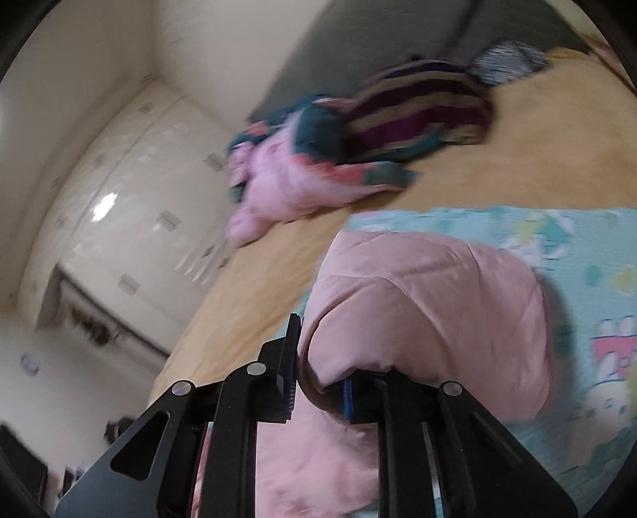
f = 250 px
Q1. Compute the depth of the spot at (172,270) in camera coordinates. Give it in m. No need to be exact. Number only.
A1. 2.20

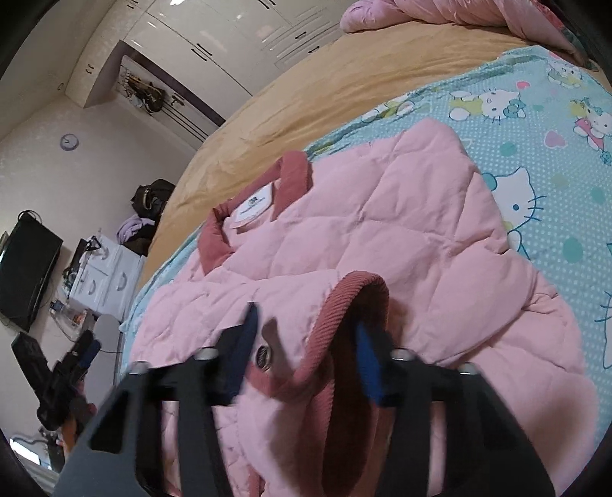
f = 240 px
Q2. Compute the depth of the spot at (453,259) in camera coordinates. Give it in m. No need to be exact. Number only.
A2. 0.13

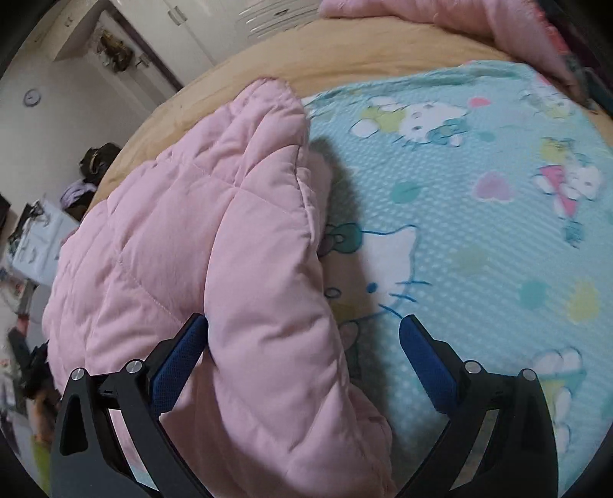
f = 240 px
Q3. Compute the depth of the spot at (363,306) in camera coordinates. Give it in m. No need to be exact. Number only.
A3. 0.13

